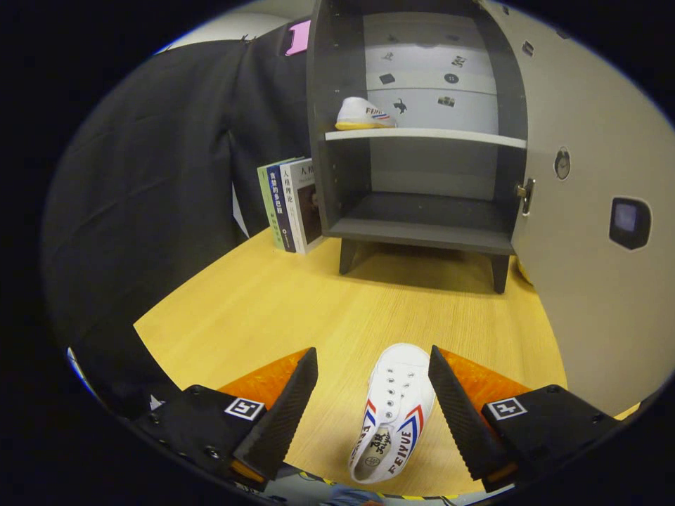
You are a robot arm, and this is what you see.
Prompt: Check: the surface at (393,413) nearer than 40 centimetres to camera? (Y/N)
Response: Y.

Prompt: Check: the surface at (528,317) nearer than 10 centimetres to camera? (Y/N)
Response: N.

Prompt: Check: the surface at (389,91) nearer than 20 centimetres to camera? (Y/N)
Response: N.

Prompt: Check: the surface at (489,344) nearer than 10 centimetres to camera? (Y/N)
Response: N.

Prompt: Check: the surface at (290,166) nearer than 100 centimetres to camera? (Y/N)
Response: Y.

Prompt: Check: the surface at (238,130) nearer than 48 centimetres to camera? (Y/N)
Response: N.

